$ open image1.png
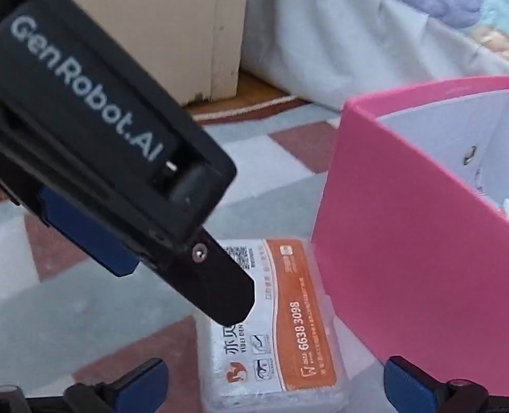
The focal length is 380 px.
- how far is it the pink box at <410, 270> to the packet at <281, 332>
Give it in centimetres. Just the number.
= 5.9
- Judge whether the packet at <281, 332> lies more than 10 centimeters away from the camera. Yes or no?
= yes
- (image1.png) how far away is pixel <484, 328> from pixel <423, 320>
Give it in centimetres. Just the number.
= 3.1
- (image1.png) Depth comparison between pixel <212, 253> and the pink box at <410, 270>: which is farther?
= pink box at <410, 270>
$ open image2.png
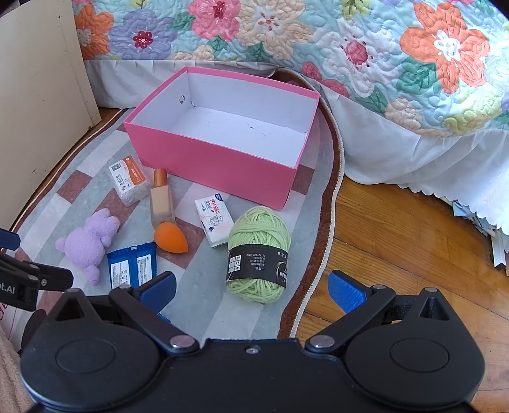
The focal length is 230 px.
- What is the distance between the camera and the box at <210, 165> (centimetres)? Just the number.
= 33.9
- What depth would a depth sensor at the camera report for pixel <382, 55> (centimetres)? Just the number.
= 24.4
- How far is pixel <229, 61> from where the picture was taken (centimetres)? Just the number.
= 43.7
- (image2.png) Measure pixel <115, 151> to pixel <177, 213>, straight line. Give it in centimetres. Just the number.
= 22.6
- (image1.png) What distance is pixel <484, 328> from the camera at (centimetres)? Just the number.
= 11.4
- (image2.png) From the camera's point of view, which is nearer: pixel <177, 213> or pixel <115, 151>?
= pixel <177, 213>
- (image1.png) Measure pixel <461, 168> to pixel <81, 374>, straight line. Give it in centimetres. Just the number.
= 29.6
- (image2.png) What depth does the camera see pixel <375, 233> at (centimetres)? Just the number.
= 39.4
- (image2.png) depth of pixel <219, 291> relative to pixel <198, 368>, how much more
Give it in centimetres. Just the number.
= 26.6
